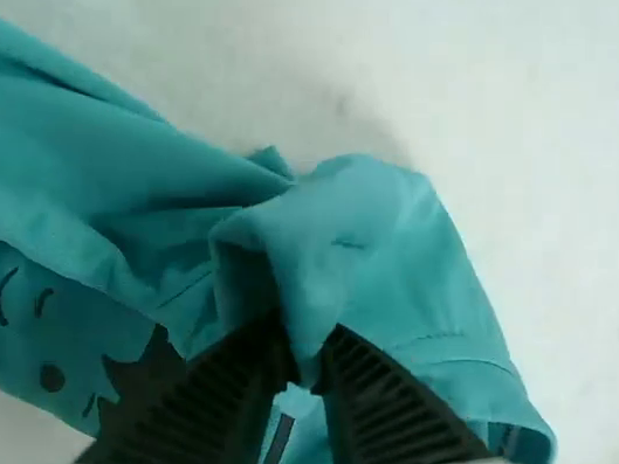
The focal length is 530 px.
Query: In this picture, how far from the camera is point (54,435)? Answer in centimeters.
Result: It's about 19.2 cm away.
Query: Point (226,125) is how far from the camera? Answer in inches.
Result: Somewhere near 7.4 in.
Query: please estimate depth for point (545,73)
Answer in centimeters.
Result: About 18.5 cm from the camera.
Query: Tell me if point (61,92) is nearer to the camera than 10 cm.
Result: no
